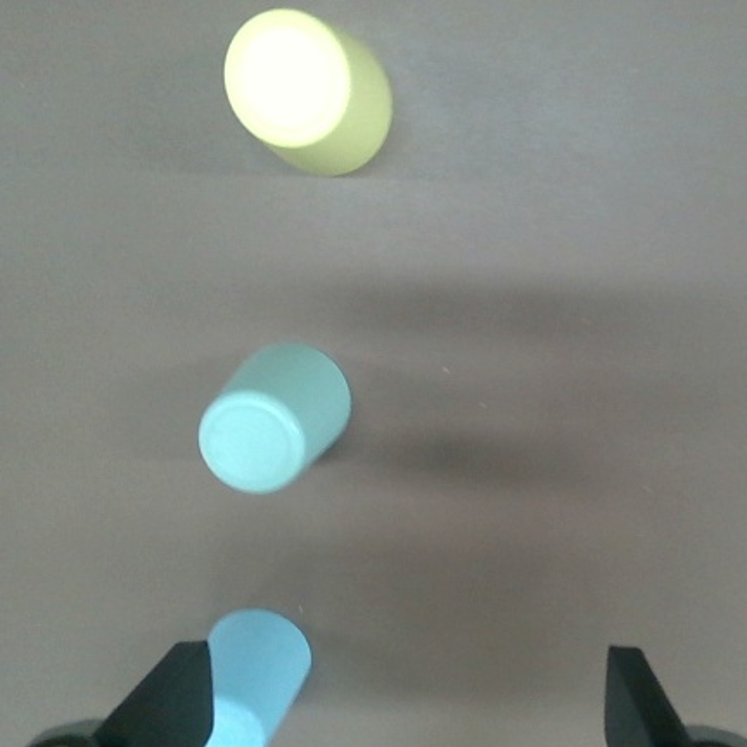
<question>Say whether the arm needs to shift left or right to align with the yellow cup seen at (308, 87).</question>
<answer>Should be left.</answer>
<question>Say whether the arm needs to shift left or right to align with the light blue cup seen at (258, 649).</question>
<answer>Should be left.</answer>
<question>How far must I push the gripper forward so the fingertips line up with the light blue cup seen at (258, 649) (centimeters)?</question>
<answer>I'd say 26.9 centimeters.</answer>
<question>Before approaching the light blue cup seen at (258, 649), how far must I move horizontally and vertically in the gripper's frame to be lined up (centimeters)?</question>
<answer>It's 12.2 centimeters left and 12.7 centimeters down in the gripper's frame.</answer>
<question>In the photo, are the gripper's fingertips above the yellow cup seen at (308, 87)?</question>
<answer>No.</answer>
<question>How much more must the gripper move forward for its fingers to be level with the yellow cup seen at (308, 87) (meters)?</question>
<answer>0.157 meters in the pointing direction.</answer>
